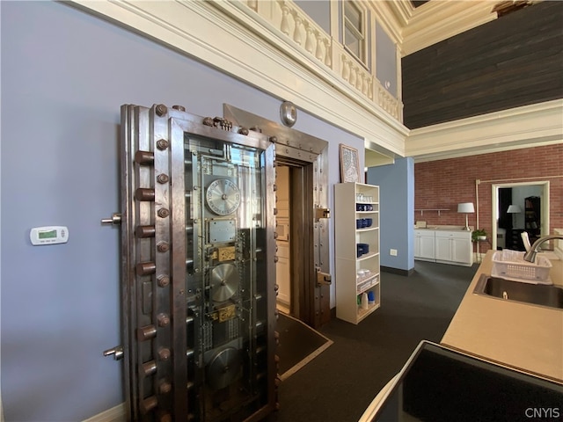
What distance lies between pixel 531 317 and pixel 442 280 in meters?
4.05

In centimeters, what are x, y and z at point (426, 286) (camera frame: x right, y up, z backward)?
(257, -133, -414)

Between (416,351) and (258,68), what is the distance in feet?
7.03

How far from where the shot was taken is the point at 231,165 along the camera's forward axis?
4.89 ft

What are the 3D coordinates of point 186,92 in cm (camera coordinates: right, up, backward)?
(-64, 80, -157)

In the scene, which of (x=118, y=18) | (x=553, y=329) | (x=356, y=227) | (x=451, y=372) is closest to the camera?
(x=451, y=372)

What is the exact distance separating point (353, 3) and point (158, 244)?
413 centimetres

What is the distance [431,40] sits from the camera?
172 inches

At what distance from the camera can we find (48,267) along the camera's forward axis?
3.59 feet

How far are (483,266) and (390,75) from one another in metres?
3.74

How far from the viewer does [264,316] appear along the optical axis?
1.54 m

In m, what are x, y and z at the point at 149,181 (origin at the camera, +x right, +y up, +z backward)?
(-0.64, 0.14, -1.14)

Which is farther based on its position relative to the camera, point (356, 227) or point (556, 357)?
point (356, 227)

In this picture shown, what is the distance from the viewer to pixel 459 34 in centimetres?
410

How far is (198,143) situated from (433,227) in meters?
6.81

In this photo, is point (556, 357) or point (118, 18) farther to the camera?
point (118, 18)

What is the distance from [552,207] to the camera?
5141mm

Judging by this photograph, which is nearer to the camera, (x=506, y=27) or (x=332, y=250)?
(x=332, y=250)

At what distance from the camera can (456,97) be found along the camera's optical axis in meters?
4.09

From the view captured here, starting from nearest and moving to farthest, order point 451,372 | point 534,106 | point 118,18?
point 451,372 < point 118,18 < point 534,106

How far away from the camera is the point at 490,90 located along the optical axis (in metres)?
3.80

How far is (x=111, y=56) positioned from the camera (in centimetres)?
128

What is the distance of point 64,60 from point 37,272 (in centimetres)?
103
